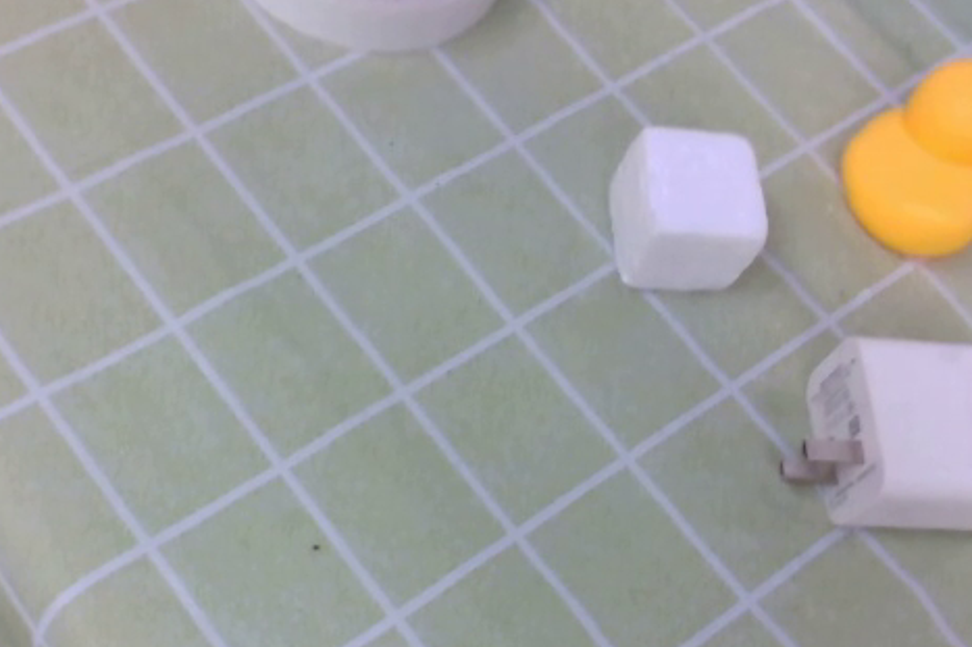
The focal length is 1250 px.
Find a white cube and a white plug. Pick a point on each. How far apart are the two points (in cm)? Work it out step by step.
White cube: at (692, 206), depth: about 33.8 cm
White plug: at (935, 433), depth: about 32.1 cm
Difference in the image plane: about 8.4 cm
Depth difference = 33.8 - 32.1 = 1.7 cm
Distance = sqrt(difference in the image plane^2 + depth difference^2) = sqrt(8.4^2 + 1.7^2) = 8.6 cm
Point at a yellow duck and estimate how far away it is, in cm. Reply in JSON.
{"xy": [931, 159], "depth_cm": 36.3}
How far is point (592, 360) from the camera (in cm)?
34.7
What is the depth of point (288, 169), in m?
0.35
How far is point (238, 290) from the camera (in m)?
0.34
